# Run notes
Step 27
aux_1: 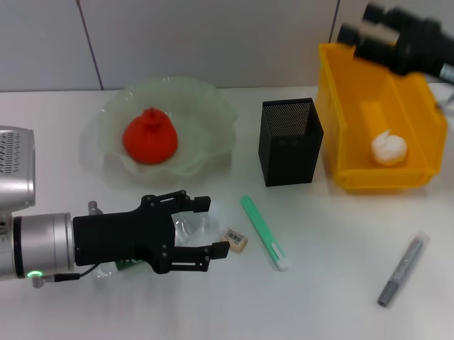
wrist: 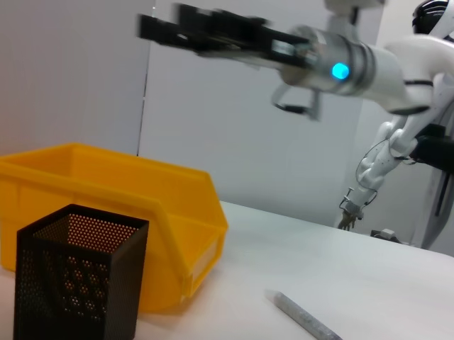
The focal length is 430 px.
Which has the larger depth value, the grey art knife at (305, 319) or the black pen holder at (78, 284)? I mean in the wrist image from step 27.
The grey art knife.
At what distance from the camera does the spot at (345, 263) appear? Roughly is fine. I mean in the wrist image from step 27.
~62 cm.
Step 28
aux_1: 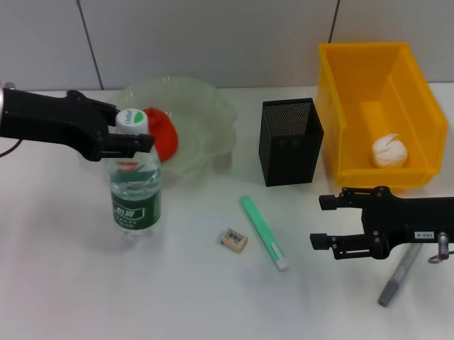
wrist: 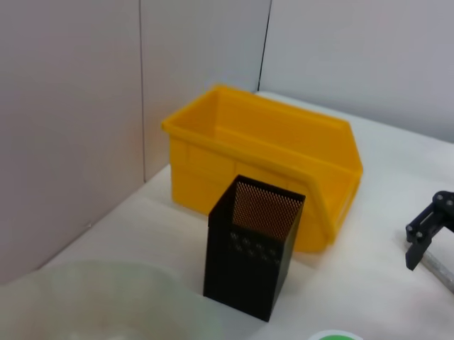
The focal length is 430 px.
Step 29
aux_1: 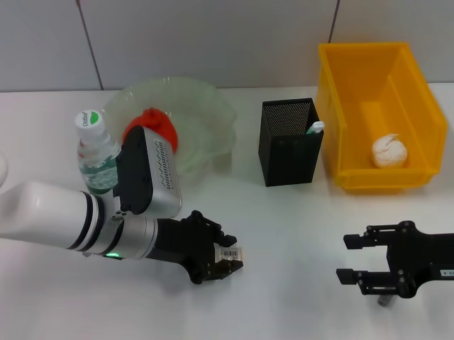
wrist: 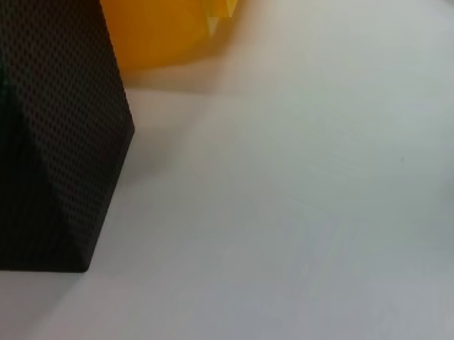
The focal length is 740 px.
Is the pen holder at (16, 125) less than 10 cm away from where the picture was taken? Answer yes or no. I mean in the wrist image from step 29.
No.
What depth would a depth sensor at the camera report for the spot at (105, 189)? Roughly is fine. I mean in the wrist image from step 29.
~27 cm.
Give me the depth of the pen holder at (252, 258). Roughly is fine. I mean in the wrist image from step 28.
~39 cm.
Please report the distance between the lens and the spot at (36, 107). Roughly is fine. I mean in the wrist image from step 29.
~21 cm.
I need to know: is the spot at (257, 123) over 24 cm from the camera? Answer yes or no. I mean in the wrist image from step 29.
Yes.
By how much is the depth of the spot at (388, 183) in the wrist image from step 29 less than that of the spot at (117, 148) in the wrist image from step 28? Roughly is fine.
24 cm.
